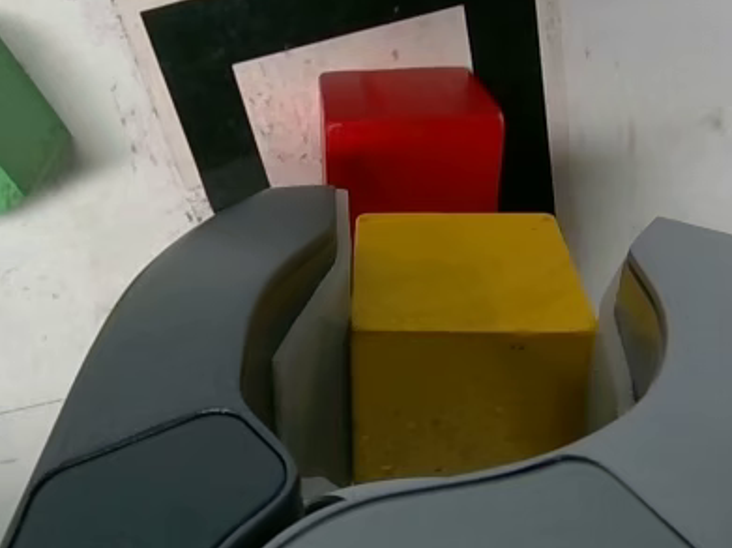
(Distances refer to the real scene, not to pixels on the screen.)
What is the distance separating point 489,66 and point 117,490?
0.521 feet

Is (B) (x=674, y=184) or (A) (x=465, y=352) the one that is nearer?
(A) (x=465, y=352)

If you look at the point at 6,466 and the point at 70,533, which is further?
the point at 6,466

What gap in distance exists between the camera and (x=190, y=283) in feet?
0.31

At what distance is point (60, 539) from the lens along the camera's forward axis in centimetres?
6.3

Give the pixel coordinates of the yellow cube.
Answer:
(467,331)

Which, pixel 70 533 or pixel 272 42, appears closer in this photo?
pixel 70 533

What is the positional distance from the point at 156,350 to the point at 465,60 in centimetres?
13.8

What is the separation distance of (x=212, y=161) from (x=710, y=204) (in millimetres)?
148

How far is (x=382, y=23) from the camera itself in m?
0.19

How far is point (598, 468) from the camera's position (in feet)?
0.21

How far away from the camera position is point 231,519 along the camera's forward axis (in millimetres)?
64

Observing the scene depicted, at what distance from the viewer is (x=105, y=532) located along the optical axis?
64 millimetres

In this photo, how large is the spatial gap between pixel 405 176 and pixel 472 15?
0.05 meters

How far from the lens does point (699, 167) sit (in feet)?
0.71

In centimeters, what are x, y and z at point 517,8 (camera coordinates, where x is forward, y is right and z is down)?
(18.9, 3.8, -6.7)

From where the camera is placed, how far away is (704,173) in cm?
21.9

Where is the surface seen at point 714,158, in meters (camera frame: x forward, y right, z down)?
(0.217, 0.100, -0.033)
